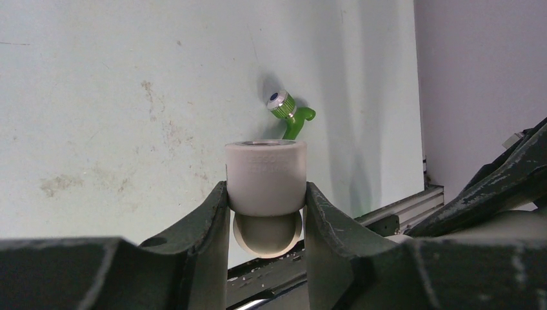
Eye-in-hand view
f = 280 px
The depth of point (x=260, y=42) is 42.4 centimetres.
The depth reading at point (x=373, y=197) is 58.3 centimetres.
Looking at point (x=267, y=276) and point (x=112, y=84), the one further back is point (x=267, y=276).
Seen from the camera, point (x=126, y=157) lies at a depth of 33.0 centimetres.
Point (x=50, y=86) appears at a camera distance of 28.9 centimetres.
